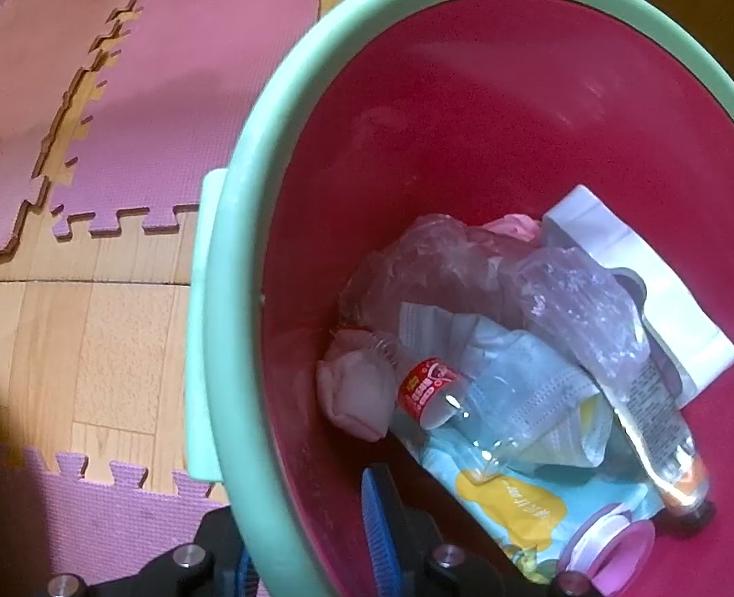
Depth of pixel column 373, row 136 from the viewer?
14.6 cm
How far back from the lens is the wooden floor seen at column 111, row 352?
29.9 cm
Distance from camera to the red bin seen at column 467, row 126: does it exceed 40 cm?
No
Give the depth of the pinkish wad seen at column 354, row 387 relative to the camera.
21.3 cm
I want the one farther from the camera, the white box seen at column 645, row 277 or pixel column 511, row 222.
Pixel column 511, row 222
